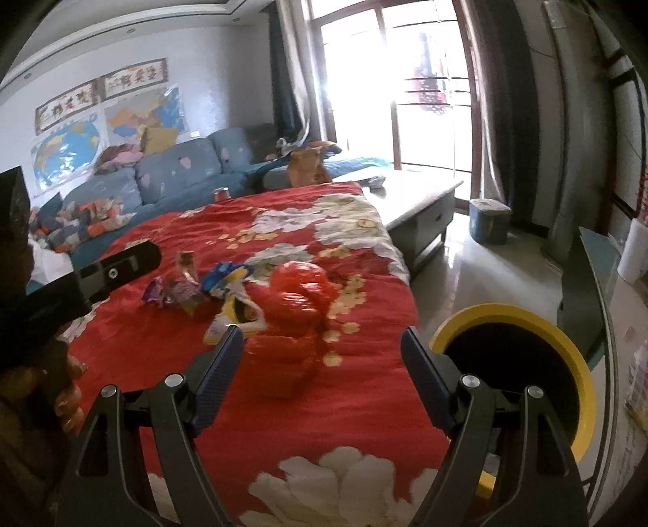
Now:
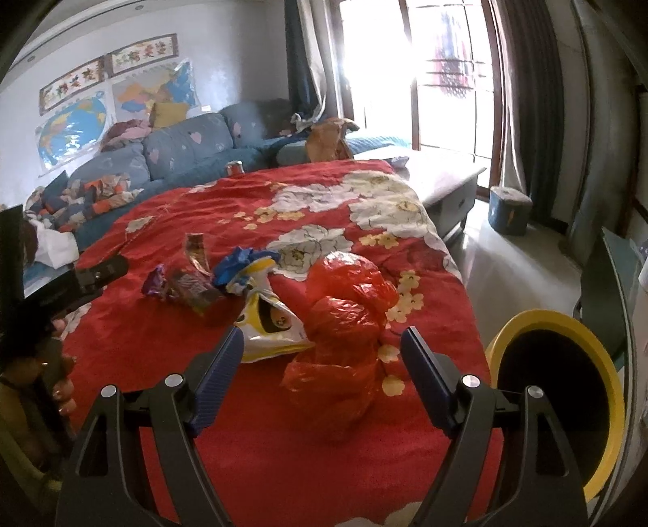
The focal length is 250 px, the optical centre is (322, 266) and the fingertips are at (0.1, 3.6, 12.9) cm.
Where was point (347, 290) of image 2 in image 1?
[296, 287]
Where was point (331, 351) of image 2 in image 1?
[279, 328]
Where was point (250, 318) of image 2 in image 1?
[226, 311]
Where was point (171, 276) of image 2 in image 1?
[167, 285]
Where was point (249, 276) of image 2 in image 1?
[228, 282]
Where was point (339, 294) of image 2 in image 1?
[289, 290]
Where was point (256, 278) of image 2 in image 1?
[233, 284]
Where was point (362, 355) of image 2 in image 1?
[304, 332]
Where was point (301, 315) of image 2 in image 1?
[264, 308]
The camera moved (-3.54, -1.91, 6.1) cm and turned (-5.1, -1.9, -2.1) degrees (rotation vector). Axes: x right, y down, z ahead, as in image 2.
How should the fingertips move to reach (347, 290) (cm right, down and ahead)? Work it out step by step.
Match in image 1: (296, 287)
Lens distortion: small
With the camera's turn undone = (296, 287) rotated by (5.1, 1.9, 2.1) degrees = (304, 264)
Disparity in x = 304 - 347 = -43 px
Pixels from centre = 304 - 322 = -18 px
Depth = (focal length · move right - pixels from centre · move ahead) / disparity = (250 · (-3.54) - (-18) · 6.1) / (-43) = (-885 - (-109.8)) / (-43) = -775.2 / (-43) = 18.0 cm
Right of the camera = (x - centre x) · depth / focal length = (347 - 322) · 18.0 / 250 = 1.8 cm
Down from the camera = (y - centre y) · depth / focal length = (290 - 266) · 18.0 / 250 = 1.7 cm
From the fingertips = (right, down, depth) - fingertips = (1.8, 1.7, 18.0) - (0.1, 3.6, 12.9) = (1.7, -1.9, 5.1) cm
Would the fingertips close on that exact spot? no
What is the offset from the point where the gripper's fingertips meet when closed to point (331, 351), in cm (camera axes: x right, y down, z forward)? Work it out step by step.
Match in image 1: (279, 328)
Lens distortion: small
With the camera's turn undone = (279, 328) rotated by (5.1, 1.9, 2.1) degrees = (286, 303)
Disparity in y = 303 - 351 = -48 px
Pixels from centre = 303 - 266 = 37 px
Depth = (focal length · move down - pixels from centre · move ahead) / disparity = (250 · (-1.91) - 37 · 6.1) / (-48) = (-477.5 - 225.7) / (-48) = -703.2 / (-48) = 14.7 cm
Right of the camera ≈ 0.6 cm
Down from the camera ≈ 5.2 cm
From the fingertips = (right, down, depth) - fingertips = (0.6, 5.2, 14.7) - (0.1, 3.6, 12.9) = (0.5, 1.6, 1.8) cm
Would the fingertips close on that exact spot? no
